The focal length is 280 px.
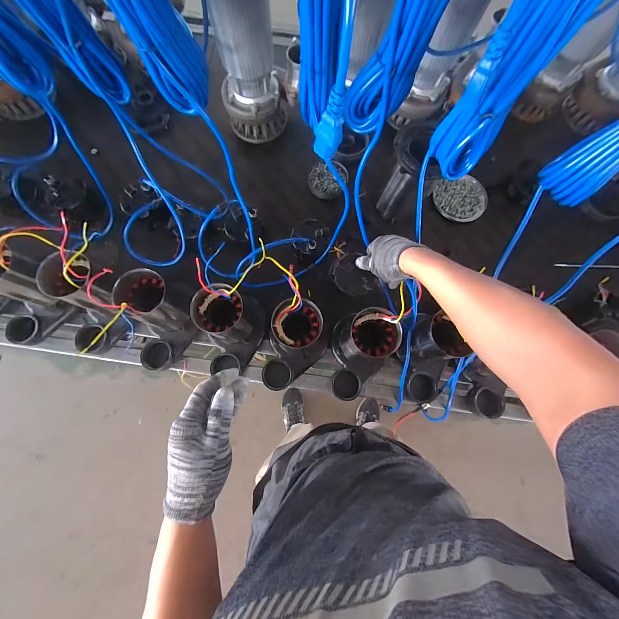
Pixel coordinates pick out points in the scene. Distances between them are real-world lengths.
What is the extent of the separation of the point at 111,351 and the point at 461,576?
0.712 m

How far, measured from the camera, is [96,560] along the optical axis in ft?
4.346

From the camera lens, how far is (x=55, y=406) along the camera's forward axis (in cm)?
141.2

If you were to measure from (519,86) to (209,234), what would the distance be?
0.617 metres

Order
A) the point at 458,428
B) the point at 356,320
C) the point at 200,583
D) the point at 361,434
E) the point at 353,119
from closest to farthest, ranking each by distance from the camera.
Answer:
the point at 200,583
the point at 353,119
the point at 361,434
the point at 356,320
the point at 458,428

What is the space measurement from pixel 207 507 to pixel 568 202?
0.609 metres

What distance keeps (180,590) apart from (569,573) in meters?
0.333

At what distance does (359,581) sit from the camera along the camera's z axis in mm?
208

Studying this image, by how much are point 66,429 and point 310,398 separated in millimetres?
1243

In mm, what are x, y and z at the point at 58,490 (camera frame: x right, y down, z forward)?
(-1225, 881, 1346)

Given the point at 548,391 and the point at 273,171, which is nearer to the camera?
the point at 548,391

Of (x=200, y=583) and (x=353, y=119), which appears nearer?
(x=200, y=583)

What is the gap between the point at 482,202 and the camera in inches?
29.93

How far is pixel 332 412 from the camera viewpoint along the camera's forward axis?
54.29 inches

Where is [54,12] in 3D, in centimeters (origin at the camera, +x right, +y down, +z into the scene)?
(-27.9, -32.6, 30.3)

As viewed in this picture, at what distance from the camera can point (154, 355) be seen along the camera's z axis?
0.610 m

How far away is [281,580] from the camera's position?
0.729ft

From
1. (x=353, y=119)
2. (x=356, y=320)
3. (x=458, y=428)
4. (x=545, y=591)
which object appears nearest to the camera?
(x=545, y=591)

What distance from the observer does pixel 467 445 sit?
4.134 feet

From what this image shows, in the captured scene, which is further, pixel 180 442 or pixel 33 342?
pixel 33 342

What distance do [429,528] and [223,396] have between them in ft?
0.763

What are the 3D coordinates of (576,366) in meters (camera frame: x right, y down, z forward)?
(0.251, 0.054, 0.259)

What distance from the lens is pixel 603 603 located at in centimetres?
16.0
